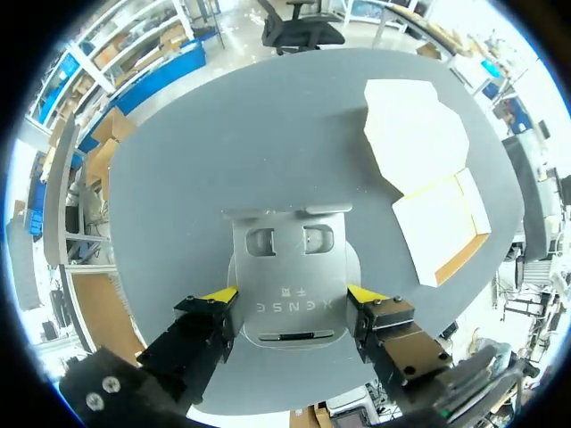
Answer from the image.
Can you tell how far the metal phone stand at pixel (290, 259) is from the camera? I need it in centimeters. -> 9.7 centimeters
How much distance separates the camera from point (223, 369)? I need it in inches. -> 9.0 inches
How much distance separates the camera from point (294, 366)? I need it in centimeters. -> 23.0 centimeters
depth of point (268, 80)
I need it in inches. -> 12.3 inches
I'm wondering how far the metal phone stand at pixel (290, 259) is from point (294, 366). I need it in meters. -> 0.249 meters
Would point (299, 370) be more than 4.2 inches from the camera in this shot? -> yes
